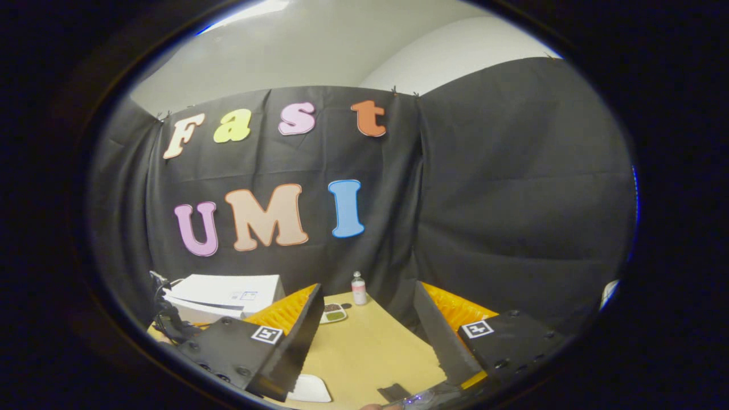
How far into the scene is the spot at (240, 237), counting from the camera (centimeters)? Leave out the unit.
70

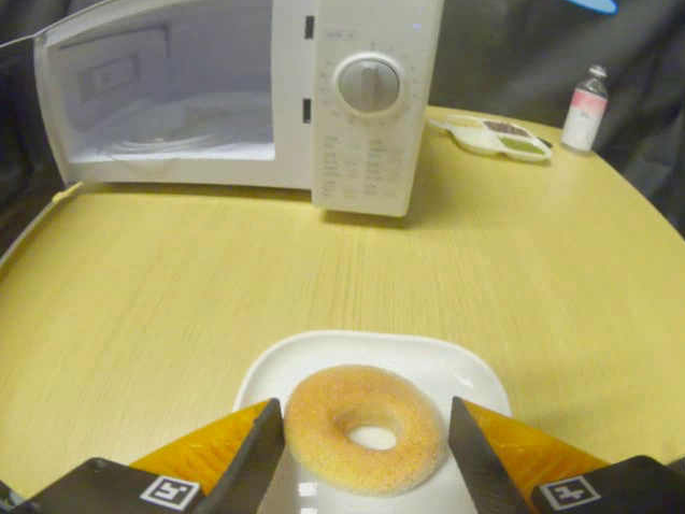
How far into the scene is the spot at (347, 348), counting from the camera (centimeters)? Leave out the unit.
19

